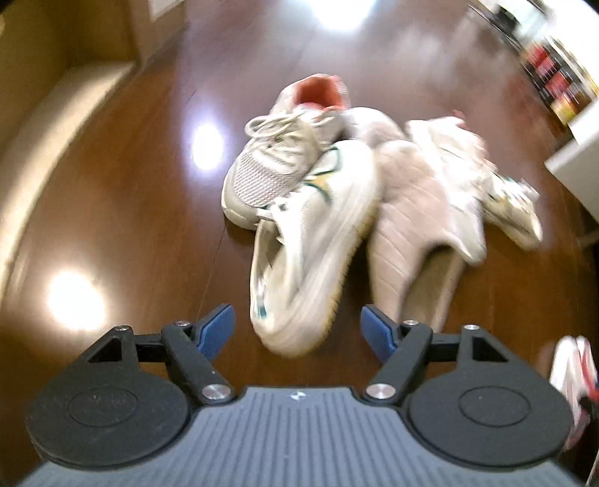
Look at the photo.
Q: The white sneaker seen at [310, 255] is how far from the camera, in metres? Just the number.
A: 0.217
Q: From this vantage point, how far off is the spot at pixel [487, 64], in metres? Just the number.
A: 0.732
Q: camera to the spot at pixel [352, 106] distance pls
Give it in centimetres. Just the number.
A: 42.3
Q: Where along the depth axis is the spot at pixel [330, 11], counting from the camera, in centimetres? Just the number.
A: 56.6
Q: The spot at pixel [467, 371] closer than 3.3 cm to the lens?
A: no
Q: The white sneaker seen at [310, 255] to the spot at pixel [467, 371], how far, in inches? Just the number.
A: 6.4
